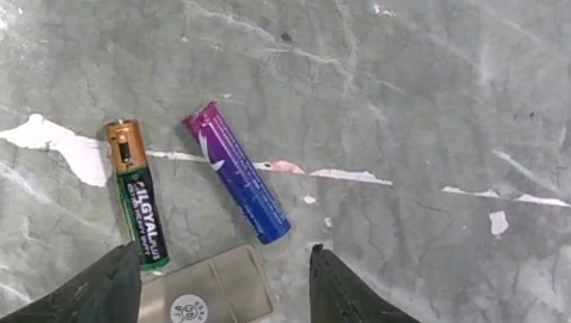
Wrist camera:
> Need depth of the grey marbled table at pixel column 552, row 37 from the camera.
Relative to the camera, the grey marbled table at pixel column 552, row 37 sits at a depth of 0.190 m.
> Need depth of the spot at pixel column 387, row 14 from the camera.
Relative to the camera, the spot at pixel column 387, row 14 sits at a depth of 0.181 m.
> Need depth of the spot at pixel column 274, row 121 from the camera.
Relative to the camera, the spot at pixel column 274, row 121 sits at a depth of 0.179 m.
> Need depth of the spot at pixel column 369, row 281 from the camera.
Relative to the camera, the spot at pixel column 369, row 281 sits at a depth of 0.190 m.
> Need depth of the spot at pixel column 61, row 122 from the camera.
Relative to the camera, the spot at pixel column 61, row 122 sits at a depth of 0.170 m.
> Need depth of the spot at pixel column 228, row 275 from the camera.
Relative to the camera, the spot at pixel column 228, row 275 sits at a depth of 0.180 m.
